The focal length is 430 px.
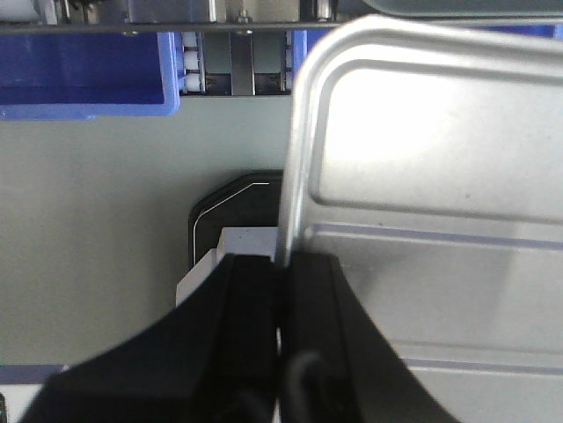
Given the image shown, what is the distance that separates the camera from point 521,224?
0.14 meters

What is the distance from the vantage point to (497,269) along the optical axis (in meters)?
0.15

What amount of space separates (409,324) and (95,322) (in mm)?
1036

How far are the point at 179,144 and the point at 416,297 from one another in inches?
32.71

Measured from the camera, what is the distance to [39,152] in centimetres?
107.4

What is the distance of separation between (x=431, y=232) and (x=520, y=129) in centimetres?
4.0

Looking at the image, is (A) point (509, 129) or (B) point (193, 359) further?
(A) point (509, 129)

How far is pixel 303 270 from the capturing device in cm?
10.9

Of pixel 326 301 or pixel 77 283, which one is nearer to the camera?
pixel 326 301

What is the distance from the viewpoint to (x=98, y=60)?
3.431 feet

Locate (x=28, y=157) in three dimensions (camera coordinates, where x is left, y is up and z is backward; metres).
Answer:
(0.625, 0.090, -1.120)

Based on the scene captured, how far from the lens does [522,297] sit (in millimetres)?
150

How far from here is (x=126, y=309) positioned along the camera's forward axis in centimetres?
100.8

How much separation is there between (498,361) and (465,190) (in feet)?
0.23

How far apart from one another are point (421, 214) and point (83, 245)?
954mm

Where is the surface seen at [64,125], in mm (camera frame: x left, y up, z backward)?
(487, 157, -1023)

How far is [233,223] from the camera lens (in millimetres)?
958

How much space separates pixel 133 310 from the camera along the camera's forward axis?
3.313 feet

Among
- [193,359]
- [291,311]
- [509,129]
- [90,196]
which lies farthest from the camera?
[90,196]

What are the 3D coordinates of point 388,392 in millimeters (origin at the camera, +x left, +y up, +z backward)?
(-18, -31, -67)

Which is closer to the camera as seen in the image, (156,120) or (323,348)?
(323,348)

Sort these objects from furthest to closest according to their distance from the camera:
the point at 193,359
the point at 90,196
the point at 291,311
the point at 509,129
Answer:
the point at 90,196
the point at 509,129
the point at 291,311
the point at 193,359

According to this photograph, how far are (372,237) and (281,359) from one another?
0.07 meters
